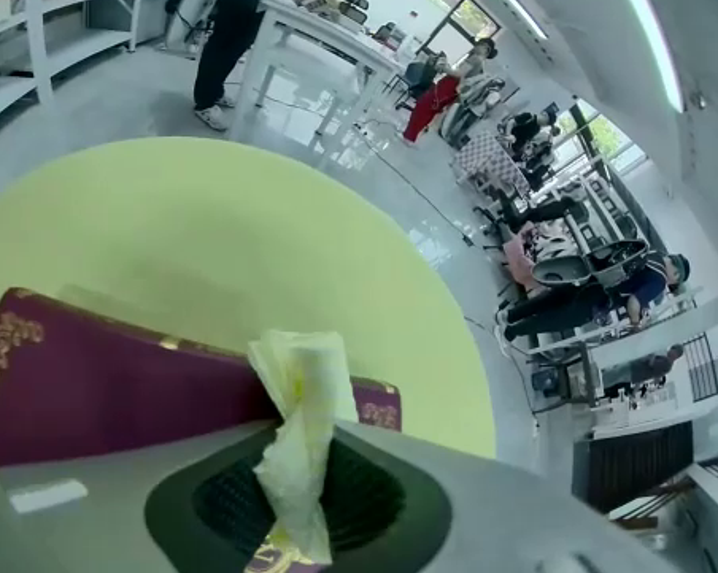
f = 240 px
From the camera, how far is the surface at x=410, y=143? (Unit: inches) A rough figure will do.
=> 109 inches.
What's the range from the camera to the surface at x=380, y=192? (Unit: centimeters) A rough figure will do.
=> 179 centimeters.
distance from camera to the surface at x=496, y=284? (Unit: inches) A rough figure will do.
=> 96 inches.
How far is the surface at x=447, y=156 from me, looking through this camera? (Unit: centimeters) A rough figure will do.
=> 350 centimeters.
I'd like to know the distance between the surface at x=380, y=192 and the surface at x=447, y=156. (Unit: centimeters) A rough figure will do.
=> 247 centimeters.
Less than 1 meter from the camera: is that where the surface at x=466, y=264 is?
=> No.
